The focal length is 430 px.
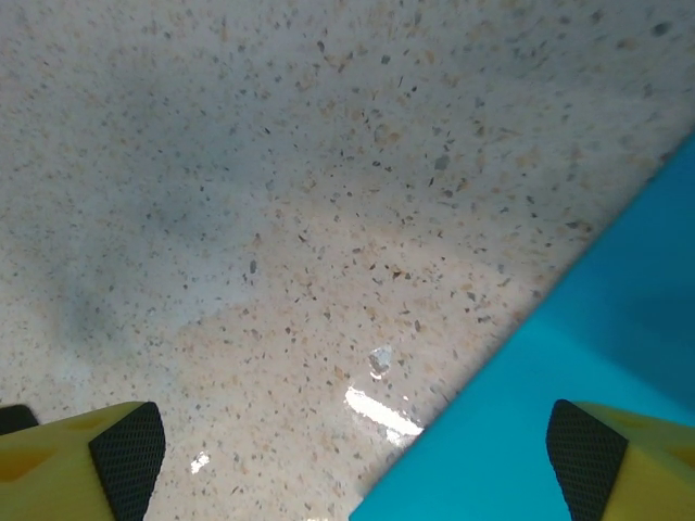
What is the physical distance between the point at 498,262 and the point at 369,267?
0.143 feet

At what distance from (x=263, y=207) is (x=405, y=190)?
0.059 m

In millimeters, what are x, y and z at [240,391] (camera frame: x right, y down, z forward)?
(-48, 55, 186)

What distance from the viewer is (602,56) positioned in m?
0.112

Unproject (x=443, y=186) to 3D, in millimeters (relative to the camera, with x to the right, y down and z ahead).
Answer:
(30, -25, 135)

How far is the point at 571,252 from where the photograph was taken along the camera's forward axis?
0.121 meters

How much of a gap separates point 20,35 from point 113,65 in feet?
0.256

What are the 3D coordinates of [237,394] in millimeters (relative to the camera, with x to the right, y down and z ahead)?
(-49, 57, 187)

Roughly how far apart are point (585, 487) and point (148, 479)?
87 millimetres

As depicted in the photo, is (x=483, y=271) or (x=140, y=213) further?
(x=140, y=213)

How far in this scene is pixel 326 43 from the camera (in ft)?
0.482

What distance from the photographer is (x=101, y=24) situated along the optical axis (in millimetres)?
196

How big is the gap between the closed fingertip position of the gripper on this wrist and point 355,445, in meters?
0.078

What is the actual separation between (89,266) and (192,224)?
0.265 feet

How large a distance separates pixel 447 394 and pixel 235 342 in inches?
3.64

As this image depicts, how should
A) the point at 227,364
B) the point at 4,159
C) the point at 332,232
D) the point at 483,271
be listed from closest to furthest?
the point at 483,271
the point at 332,232
the point at 227,364
the point at 4,159

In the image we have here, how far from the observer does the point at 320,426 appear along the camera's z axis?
0.169 metres

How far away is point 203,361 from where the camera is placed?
0.194 m

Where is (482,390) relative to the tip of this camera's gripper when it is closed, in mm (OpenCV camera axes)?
(41, 5, 41)

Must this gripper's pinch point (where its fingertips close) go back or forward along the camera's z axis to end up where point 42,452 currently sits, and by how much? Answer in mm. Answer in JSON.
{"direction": "back", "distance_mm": 24}

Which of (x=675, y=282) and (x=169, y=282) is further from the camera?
(x=169, y=282)

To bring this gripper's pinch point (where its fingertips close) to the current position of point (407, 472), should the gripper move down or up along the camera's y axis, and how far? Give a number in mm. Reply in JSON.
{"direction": "down", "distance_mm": 39}

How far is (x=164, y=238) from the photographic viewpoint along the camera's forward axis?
0.195 m

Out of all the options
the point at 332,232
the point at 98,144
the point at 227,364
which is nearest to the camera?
the point at 332,232

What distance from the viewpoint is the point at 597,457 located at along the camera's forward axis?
7.5 cm

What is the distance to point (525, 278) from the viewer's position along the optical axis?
0.418ft
